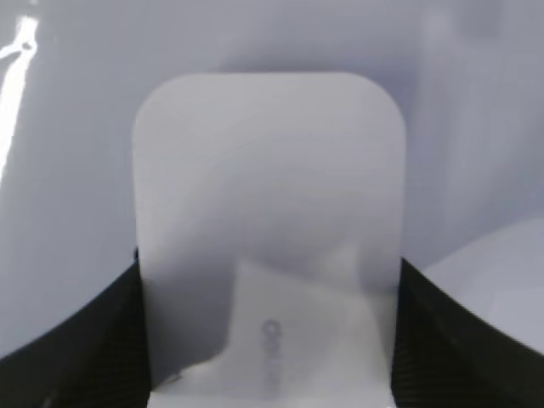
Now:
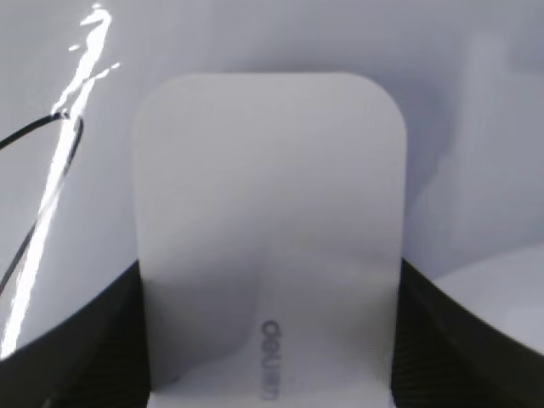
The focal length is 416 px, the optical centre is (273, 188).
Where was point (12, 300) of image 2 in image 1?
out of view
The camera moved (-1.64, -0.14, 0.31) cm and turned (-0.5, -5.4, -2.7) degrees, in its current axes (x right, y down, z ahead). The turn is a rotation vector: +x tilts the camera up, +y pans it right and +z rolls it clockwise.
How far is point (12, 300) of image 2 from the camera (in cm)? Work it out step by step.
In image 1: out of view, so can't triangulate
Depth ~ 17.0 cm
